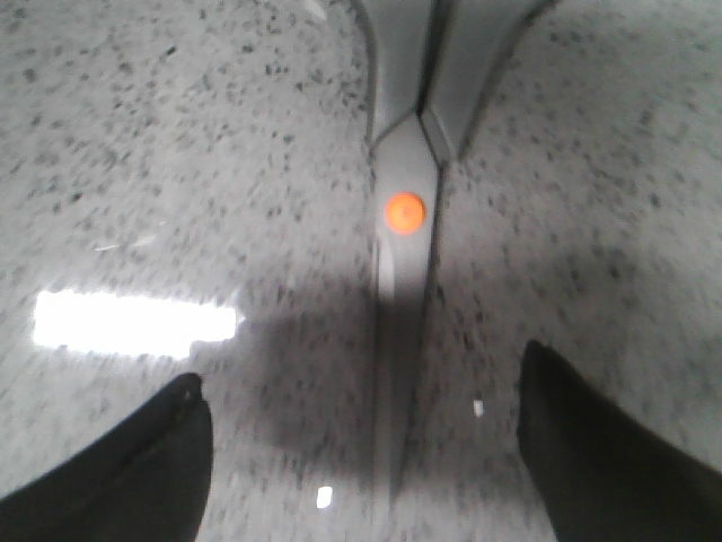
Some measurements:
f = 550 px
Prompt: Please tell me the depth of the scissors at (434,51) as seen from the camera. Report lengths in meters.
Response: 0.134

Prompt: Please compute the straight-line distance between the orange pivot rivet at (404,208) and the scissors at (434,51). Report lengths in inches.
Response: 1.5

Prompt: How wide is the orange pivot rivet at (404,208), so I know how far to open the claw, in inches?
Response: 0.4

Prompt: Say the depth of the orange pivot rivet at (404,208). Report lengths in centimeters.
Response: 13.7

